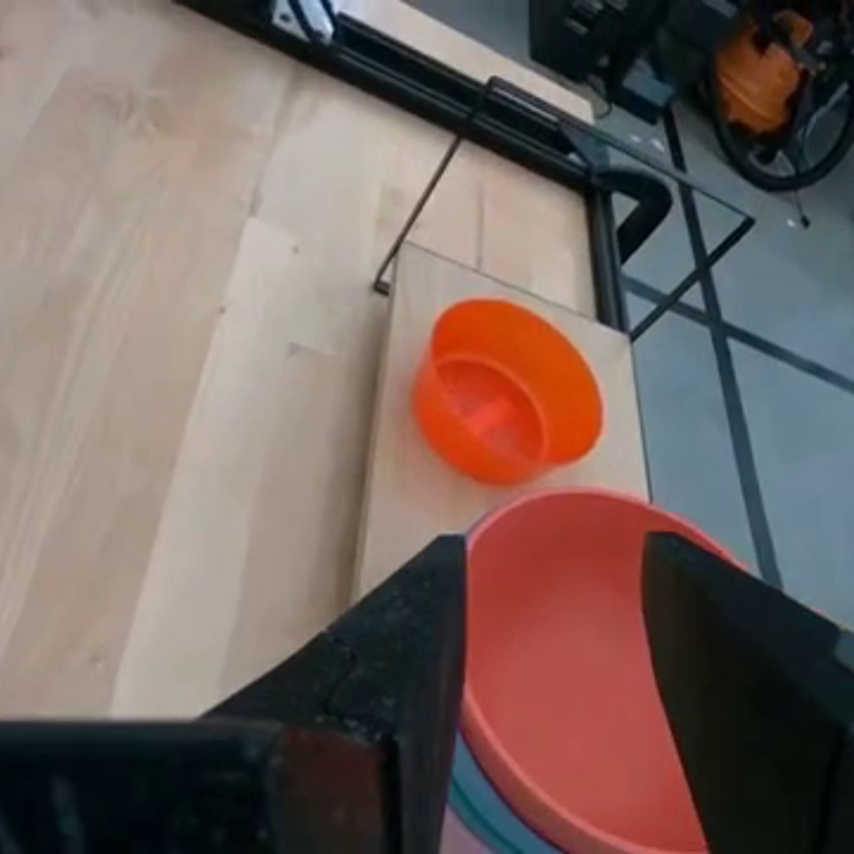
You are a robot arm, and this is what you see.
Operator: Is the orange bowl at (504, 390) less than 60 cm from the gripper's fingertips?
Robot: yes
